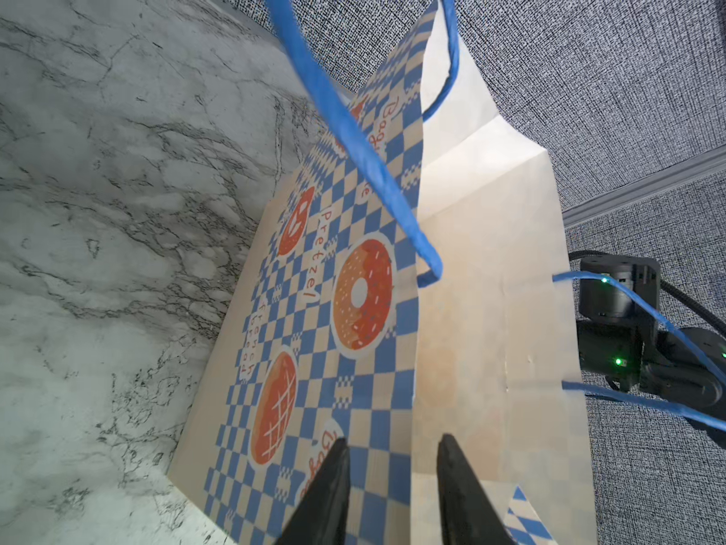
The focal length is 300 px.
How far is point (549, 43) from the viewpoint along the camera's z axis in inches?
18.89

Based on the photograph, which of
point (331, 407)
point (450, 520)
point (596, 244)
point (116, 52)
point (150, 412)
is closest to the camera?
point (450, 520)

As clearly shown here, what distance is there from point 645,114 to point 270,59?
699 millimetres

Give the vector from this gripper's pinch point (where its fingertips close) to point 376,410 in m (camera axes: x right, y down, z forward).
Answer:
(-0.003, -0.008, 0.007)

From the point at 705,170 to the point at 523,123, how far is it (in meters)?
0.424

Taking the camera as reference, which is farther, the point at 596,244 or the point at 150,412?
the point at 596,244

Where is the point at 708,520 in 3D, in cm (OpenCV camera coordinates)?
(65.8, 44.2, 52.1)

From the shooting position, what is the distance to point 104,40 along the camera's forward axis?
0.321 meters

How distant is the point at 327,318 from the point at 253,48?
1.397 feet

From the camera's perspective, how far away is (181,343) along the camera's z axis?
0.297m

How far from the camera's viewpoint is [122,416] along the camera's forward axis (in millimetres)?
264

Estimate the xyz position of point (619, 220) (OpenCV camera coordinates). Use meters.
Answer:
(0.676, -0.127, 0.748)

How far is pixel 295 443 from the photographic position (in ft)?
0.453

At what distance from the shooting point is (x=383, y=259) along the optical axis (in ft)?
0.410

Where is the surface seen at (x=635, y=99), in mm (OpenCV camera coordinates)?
(521, -309, 538)

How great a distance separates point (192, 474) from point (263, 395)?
0.347 ft

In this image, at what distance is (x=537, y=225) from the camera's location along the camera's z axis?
0.236m

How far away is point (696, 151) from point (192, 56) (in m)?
0.954

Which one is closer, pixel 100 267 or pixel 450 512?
pixel 450 512

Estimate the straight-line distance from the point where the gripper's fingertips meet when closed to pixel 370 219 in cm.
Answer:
8.8

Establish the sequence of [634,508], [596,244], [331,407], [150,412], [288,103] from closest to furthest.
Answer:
[331,407] < [150,412] < [288,103] < [634,508] < [596,244]

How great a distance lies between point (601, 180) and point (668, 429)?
554mm

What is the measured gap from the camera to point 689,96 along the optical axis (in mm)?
512

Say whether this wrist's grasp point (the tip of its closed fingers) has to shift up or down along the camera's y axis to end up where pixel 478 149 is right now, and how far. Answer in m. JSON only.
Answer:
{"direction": "up", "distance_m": 0.147}

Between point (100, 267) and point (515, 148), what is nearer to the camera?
point (515, 148)

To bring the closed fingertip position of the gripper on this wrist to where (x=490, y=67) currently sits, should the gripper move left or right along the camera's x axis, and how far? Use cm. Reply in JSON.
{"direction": "right", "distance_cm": 22.2}

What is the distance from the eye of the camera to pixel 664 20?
420 mm
